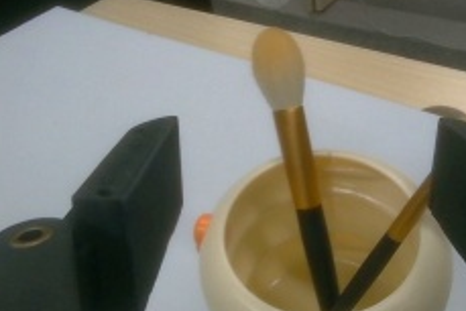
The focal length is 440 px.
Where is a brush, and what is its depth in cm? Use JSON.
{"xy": [277, 55], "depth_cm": 19.2}
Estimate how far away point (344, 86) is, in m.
0.45
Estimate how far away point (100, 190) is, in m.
0.07
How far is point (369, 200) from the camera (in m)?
0.22
